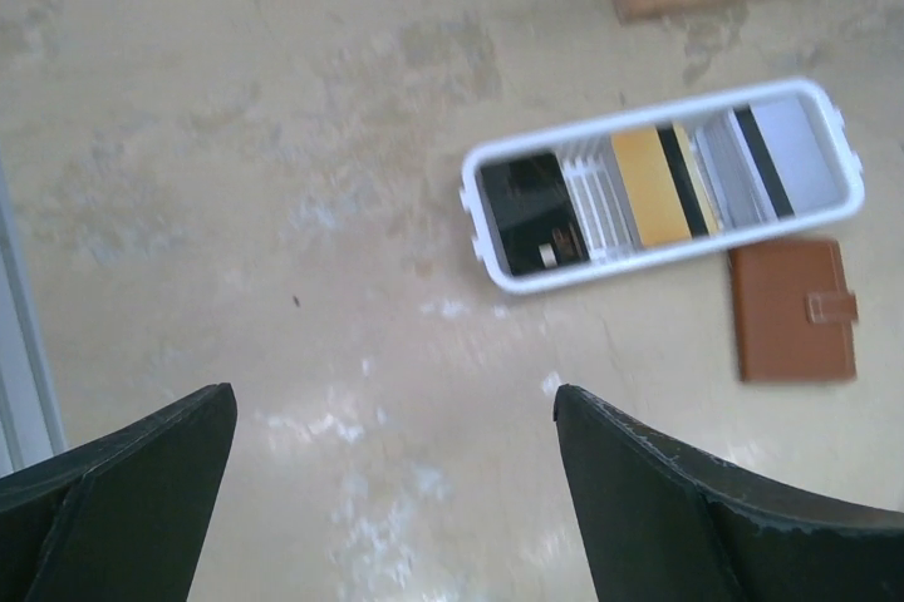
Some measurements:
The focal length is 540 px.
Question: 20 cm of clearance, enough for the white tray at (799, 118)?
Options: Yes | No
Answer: Yes

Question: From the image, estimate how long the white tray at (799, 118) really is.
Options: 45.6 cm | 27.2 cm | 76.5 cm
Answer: 27.2 cm

